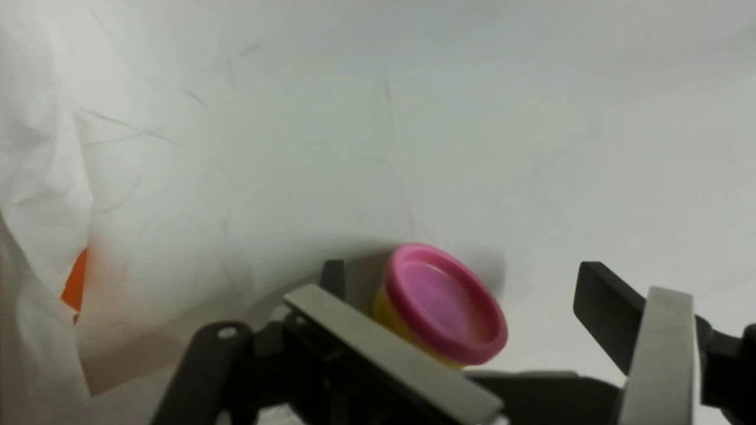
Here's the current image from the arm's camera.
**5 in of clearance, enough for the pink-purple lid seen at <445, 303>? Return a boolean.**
true

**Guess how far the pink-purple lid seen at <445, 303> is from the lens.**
17.0 cm

